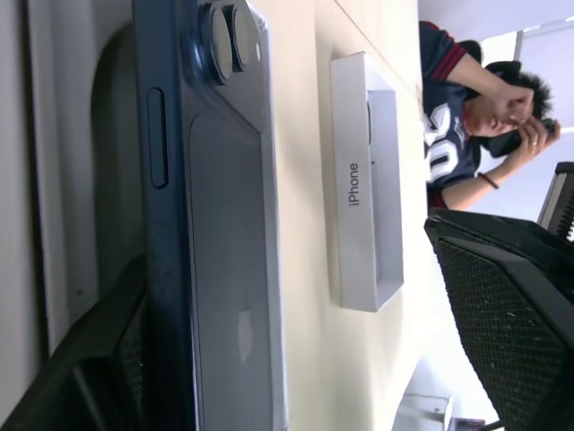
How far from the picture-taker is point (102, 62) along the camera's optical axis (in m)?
0.086

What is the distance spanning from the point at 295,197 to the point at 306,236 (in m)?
0.027

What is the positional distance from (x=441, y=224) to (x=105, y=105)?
101 mm

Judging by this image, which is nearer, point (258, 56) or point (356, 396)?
point (258, 56)

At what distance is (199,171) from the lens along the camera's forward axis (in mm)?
75

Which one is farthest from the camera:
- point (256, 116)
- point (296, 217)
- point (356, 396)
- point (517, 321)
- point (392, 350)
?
point (392, 350)

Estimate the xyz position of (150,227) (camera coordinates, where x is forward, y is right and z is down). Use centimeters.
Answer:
(6.8, -2.6, 0.2)

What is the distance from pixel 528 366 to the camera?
62 mm

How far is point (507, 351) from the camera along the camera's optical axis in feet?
0.219

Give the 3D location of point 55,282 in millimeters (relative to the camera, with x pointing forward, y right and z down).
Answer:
(76, -50, 14)

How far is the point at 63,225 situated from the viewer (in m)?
0.077

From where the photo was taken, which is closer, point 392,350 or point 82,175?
point 82,175

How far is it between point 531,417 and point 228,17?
0.358 feet

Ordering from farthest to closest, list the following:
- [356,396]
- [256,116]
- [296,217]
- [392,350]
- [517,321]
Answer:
1. [392,350]
2. [356,396]
3. [296,217]
4. [256,116]
5. [517,321]

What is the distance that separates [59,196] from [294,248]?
143 millimetres

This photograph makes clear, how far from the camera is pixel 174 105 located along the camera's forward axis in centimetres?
6.8

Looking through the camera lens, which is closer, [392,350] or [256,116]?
[256,116]

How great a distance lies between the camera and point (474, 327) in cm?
7.8

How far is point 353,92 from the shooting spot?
0.255m

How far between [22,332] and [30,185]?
0.031 m

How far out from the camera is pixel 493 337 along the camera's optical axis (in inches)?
2.79

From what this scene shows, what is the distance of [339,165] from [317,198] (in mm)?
43

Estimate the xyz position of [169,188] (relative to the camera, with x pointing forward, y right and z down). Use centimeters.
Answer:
(6.7, -2.3, -0.6)
